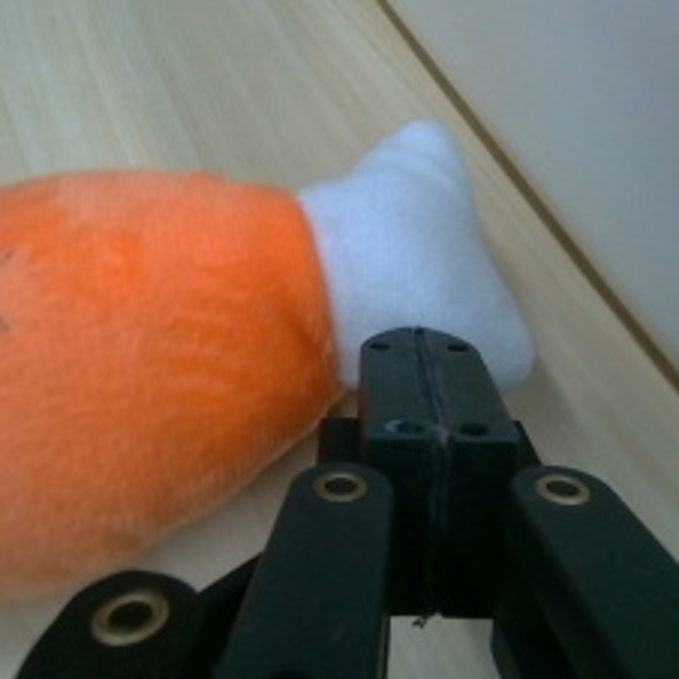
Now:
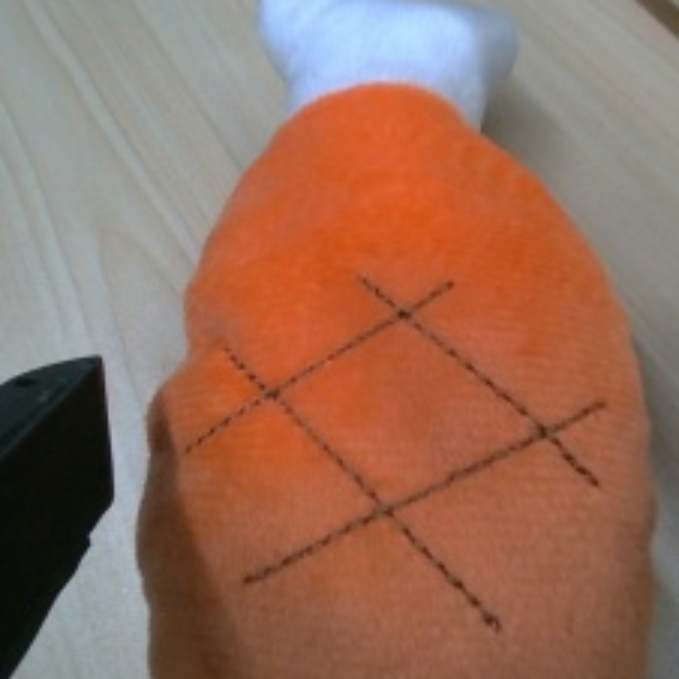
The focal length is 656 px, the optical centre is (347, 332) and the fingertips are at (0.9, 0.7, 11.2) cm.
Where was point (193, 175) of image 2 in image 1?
out of view
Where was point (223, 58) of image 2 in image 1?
[38, 64]
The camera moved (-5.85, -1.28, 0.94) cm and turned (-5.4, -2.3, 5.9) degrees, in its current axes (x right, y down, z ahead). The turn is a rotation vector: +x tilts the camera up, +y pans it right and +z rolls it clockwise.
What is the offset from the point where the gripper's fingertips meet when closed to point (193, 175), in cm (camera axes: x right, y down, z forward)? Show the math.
Match in image 1: out of view, so can't triangulate
Depth by eye ≈ 16.2 cm
Right of the camera = (x − centre x) × depth ÷ focal length = (193 − 347) × 16.2 ÷ 656 = -3.8 cm
Down from the camera = (y − centre y) × depth ÷ focal length = (175 − 332) × 16.2 ÷ 656 = -3.9 cm
From the fingertips = (right, down, depth) − fingertips = (-3.8, -3.9, 16.2) − (0.9, 0.7, 11.2) = (-4.7, -4.6, 5.0) cm
Between the fingers? no
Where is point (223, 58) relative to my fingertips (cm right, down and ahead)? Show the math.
Match in image 1: (38, 64)
Lens distortion: small
Corrected for the turn = (38, 64) rotated by (5.4, 2.3, -5.9) degrees = (28, 28)
Parallax in x = 28 − 223 = -195 px
Pixels from centre = 28 − 347 = -319 px
Depth = (focal length × move right − pixels from centre × move ahead) ÷ parallax = (656 × (-5.85) − (-319) × 0.94) ÷ (-195) = (-3837.6 − (-299.86)) ÷ (-195) = -3537.74 ÷ (-195) = 18.1 cm
Right of the camera = (x − centre x) × depth ÷ focal length = (223 − 347) × 18.1 ÷ 656 = -3.4 cm
Down from the camera = (y − centre y) × depth ÷ focal length = (58 − 332) × 18.1 ÷ 656 = -7.6 cm
From the fingertips = (right, down, depth) − fingertips = (-3.4, -7.6, 18.1) − (0.9, 0.7, 11.2) = (-4.3, -8.3, 6.9) cm
Between the fingers? no
